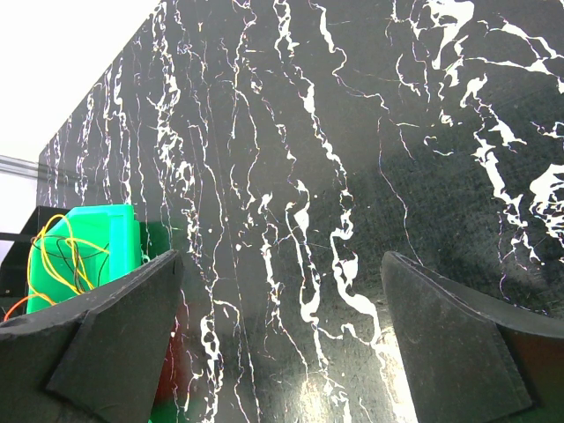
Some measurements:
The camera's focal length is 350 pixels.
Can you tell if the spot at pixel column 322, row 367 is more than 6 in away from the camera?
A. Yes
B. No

A. Yes

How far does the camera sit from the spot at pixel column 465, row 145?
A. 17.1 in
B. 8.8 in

B. 8.8 in

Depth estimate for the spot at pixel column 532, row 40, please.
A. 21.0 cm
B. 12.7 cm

A. 21.0 cm

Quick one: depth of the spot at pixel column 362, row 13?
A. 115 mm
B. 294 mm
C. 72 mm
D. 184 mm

B. 294 mm

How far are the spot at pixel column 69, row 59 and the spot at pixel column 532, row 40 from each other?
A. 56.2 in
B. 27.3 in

B. 27.3 in

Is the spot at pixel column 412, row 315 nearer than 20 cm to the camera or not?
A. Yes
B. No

A. Yes

